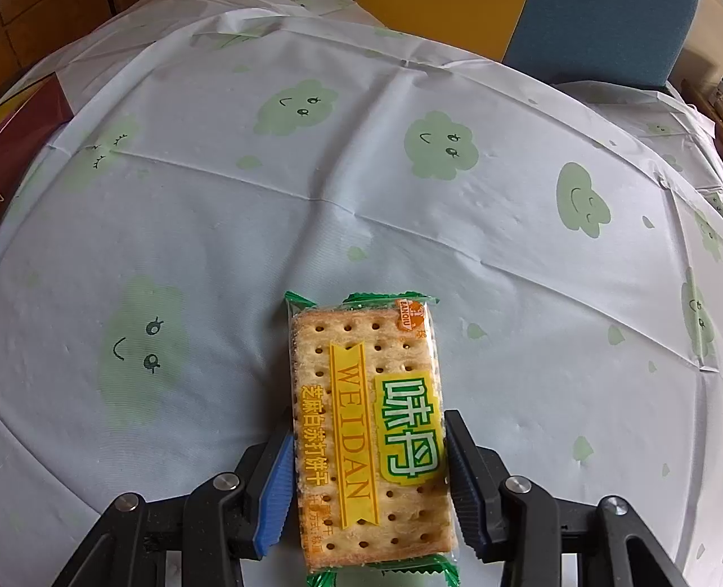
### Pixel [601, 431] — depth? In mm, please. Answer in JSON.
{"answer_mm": 123}

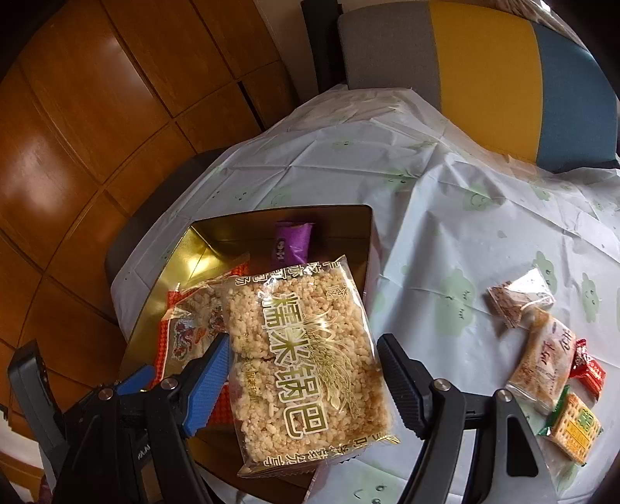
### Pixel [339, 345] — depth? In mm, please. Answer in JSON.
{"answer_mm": 106}

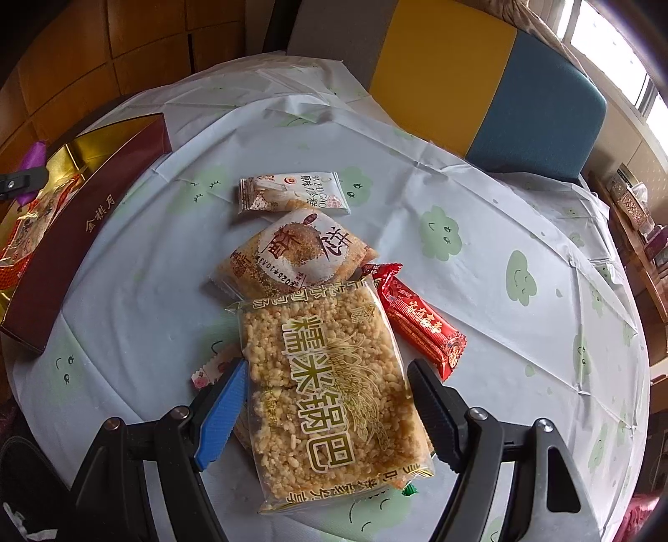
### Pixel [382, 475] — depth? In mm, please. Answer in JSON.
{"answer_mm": 86}

